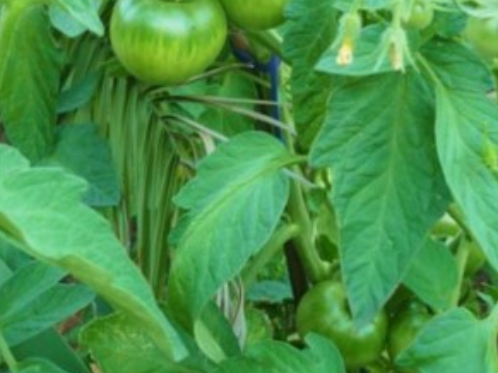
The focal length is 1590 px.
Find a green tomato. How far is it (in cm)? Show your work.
Location: (166, 35)
Endpoints: (110, 31), (225, 38)
Size in the image = √((225 - 110)² + (38 - 31)²) = 115 px
Real size ≈ 6.1 cm
Depth = focal length · real size / size in the image = 1590 · 6.1 / 115 = 84.3 cm
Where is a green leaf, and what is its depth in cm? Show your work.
Location: (380, 180)
Endpoints: (368, 320), (384, 76)
Size in the image = √((384 - 368)² + (320 - 76)²) = 245 px
Real size ≈ 12.5 cm
Depth = focal length · real size / size in the image = 1590 · 12.5 / 245 = 81.1 cm
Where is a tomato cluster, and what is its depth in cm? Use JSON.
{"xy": [207, 7], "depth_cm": 86.9}
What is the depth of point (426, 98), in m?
0.831
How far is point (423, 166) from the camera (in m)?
0.814
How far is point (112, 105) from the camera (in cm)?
100.0
